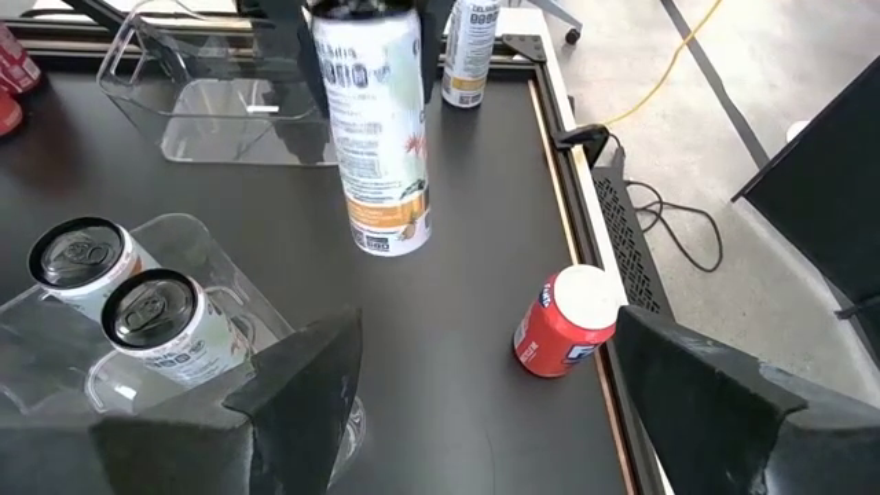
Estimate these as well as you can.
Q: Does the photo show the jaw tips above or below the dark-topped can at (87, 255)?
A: below
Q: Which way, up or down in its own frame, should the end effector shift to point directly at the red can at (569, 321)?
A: down
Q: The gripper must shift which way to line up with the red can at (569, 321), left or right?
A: right
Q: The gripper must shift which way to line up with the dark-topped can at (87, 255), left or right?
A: left
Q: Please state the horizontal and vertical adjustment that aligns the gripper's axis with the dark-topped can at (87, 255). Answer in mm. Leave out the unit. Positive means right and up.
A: -243, -48
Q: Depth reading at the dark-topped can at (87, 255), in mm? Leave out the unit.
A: 284
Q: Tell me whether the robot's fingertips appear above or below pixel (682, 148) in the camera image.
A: below
